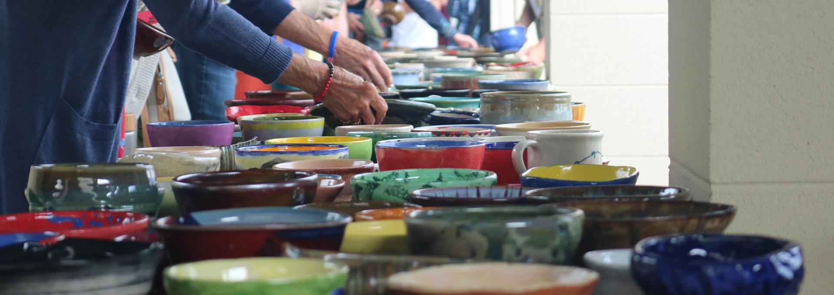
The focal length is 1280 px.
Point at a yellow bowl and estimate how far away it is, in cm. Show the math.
Pixel: (351, 142)
Edge pixels: (267, 140), (373, 147)
Apparent size = sqrt((373 - 267)^2 + (147 - 140)^2) = 106 px
Actual size: about 15.1 cm
Distance from the camera = focal length * actual size / apparent size = 1280 * 15.1 / 106 = 182.3 cm
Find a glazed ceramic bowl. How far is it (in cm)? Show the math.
Pixel: (249, 231)
Edge pixels: (161, 237), (349, 221)
Apparent size = sqrt((349 - 161)^2 + (237 - 221)^2) = 189 px
Actual size: about 16.4 cm
Distance from the camera = focal length * actual size / apparent size = 1280 * 16.4 / 189 = 111.1 cm
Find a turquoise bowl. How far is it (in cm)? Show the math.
Pixel: (415, 181)
Edge pixels: (354, 188), (495, 175)
Apparent size = sqrt((495 - 354)^2 + (188 - 175)^2) = 142 px
Actual size: about 15.5 cm
Distance from the camera = focal length * actual size / apparent size = 1280 * 15.5 / 142 = 139.7 cm
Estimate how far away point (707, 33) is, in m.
1.53
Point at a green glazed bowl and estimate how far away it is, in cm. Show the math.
Pixel: (497, 232)
Edge pixels: (408, 232), (580, 234)
Apparent size = sqrt((580 - 408)^2 + (234 - 232)^2) = 172 px
Actual size: about 14.4 cm
Distance from the camera = focal length * actual size / apparent size = 1280 * 14.4 / 172 = 107.2 cm
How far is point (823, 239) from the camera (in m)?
1.57
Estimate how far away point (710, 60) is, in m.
1.52
